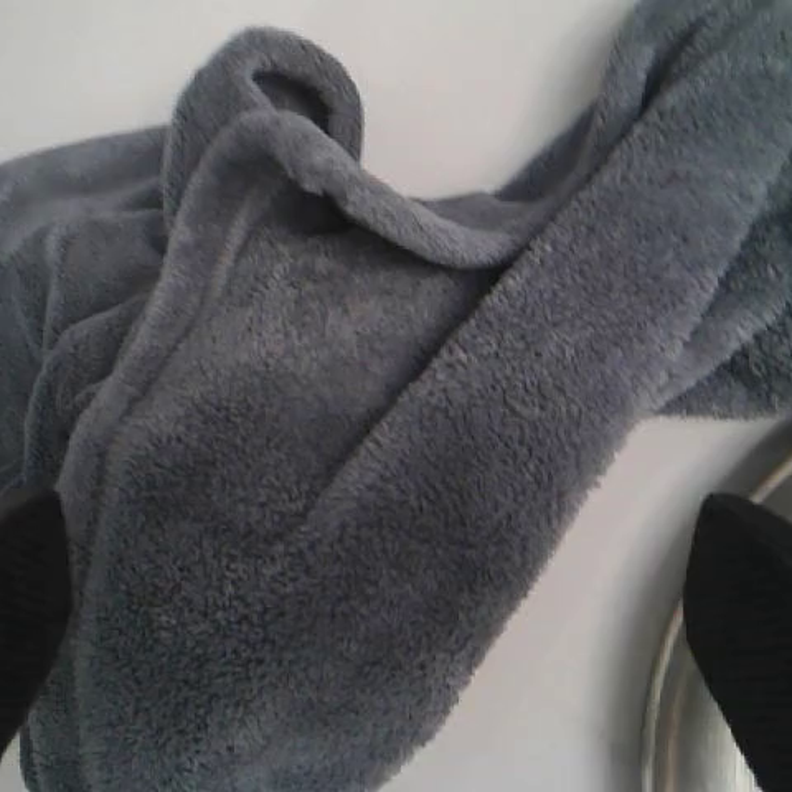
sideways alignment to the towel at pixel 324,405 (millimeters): left 12
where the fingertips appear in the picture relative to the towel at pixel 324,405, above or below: below
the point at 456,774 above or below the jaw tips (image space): below
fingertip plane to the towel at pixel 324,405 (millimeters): 102
